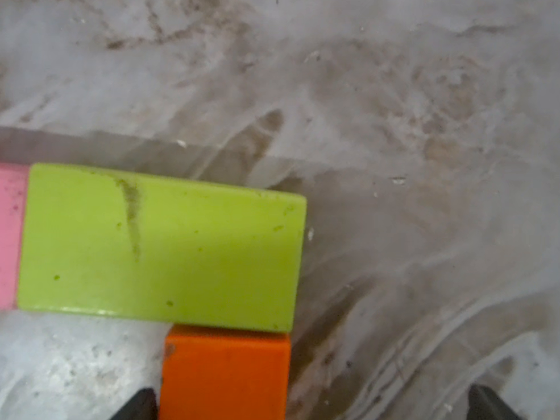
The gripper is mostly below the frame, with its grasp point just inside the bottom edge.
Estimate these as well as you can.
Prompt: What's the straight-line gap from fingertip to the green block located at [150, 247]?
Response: 5.5 cm

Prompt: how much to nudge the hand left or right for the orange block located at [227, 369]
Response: left 2.1 cm

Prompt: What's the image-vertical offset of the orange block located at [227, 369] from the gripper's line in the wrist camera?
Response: up 1.5 cm

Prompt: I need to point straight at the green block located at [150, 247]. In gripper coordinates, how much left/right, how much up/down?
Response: left 3.7 cm / up 4.0 cm

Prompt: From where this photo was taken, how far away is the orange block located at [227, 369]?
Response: 8.7 cm

